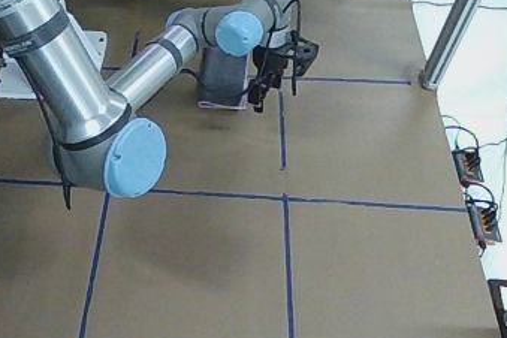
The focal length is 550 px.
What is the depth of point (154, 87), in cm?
101.6
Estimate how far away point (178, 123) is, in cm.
136.6
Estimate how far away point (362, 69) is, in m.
1.48
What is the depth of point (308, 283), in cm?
111.2
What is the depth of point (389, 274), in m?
1.13
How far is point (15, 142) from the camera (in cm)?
132.9
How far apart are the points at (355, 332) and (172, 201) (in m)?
0.47
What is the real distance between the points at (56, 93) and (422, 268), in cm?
82.3
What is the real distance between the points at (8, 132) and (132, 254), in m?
0.47
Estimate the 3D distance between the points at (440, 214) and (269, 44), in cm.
53.0
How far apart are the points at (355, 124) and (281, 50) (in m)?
0.33
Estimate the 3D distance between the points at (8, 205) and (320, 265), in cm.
68.9
